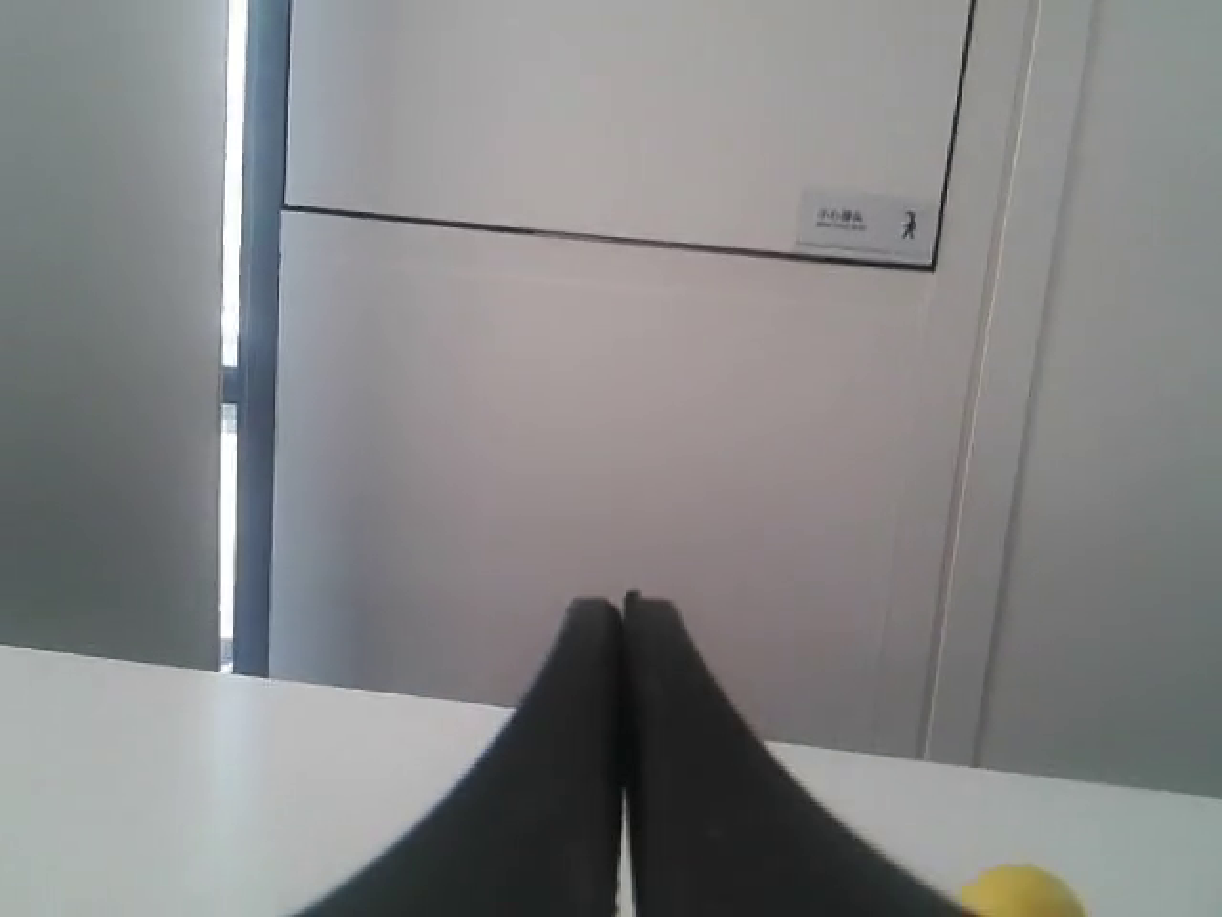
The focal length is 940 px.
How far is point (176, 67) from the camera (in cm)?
91.4
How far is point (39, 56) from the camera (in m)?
0.923
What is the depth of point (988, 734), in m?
0.999
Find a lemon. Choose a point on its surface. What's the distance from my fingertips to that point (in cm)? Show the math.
Where the fingertips would meet: pixel (622, 666), depth: about 12.0 cm
Lemon: pixel (1016, 891), depth: about 47.5 cm
Forward = object depth - fingertip depth = 47.5 - 12.0 = 35.5 cm
Right of the fingertips: about 20.2 cm
Down from the fingertips: about 20.6 cm
Total distance = sqrt(forward^2 + right^2 + down^2) = sqrt(35.5^2 + 20.2^2 + 20.6^2) = 45.7 cm
